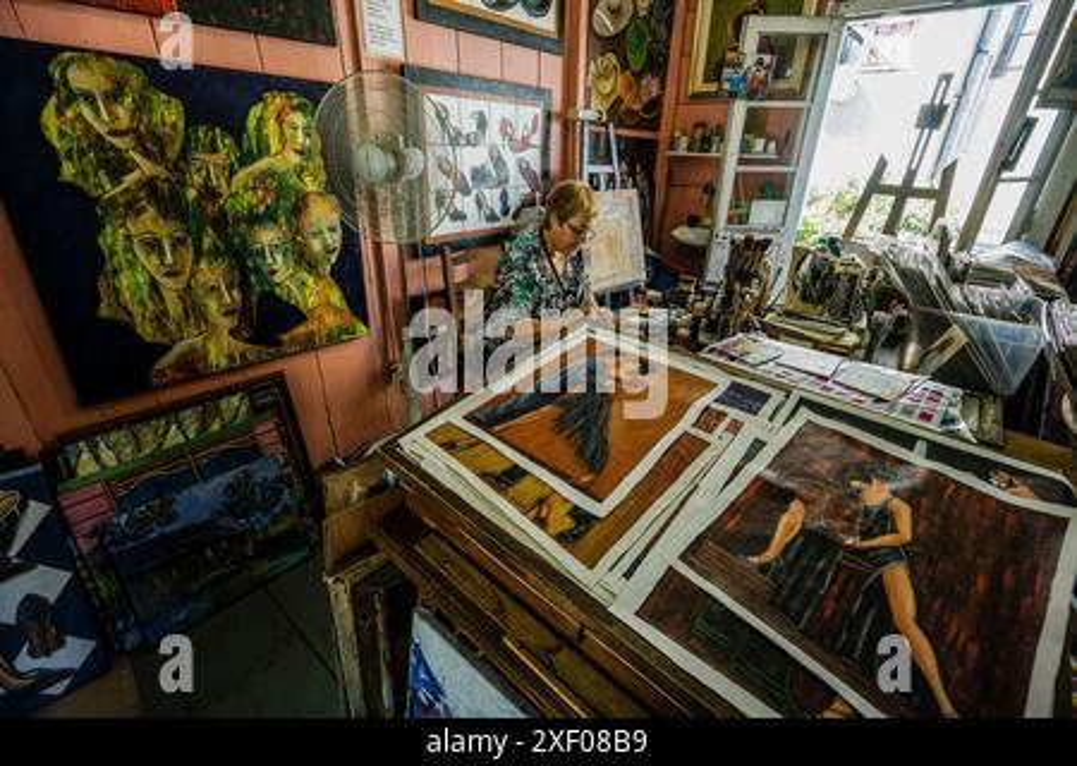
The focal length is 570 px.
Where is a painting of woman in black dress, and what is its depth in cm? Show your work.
Position in the image: (865, 556)
Edges: (800, 499), (956, 714)
Apparent span = √((956 - 800)² + (714 - 499)²) = 266 px
True span ≈ 38.5 cm
Depth = focal length × true span / apparent span = 570 × 38.5 / 266 = 82.5 cm
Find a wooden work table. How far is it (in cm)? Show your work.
Position in the image: (544, 602)
Edges: (372, 539), (1071, 472)
Apparent span = √((1071 - 372)² + (539 - 472)²) = 702 px
True span ≈ 109.1 cm
Depth = focal length × true span / apparent span = 570 × 109.1 / 702 = 88.6 cm
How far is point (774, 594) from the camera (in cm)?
77.8
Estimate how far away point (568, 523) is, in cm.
87.3
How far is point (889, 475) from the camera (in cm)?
91.5
